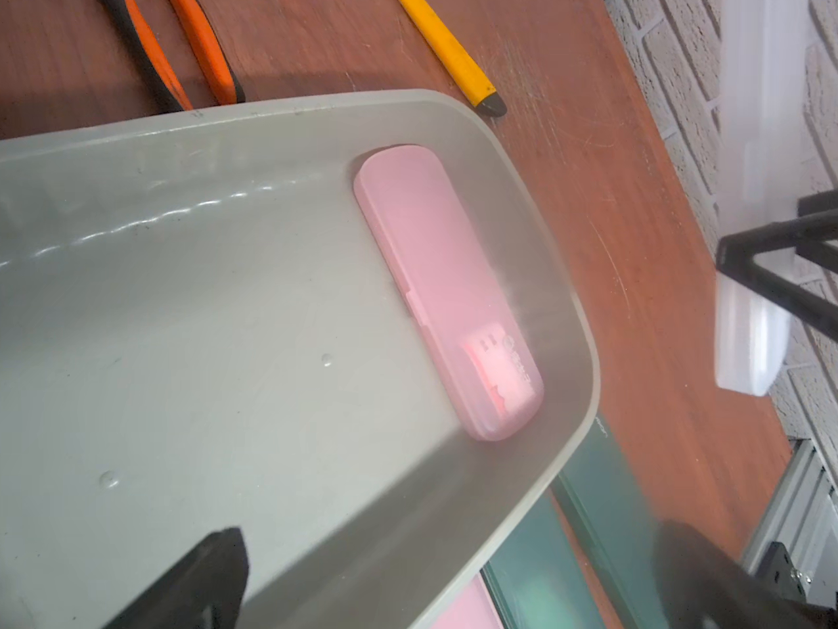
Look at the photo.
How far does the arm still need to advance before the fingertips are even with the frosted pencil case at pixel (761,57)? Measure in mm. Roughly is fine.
146
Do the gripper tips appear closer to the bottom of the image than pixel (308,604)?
no
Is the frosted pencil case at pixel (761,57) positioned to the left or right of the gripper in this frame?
right
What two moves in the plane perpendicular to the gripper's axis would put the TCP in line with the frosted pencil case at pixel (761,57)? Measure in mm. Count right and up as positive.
[130, 86]
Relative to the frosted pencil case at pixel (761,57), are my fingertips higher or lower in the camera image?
lower
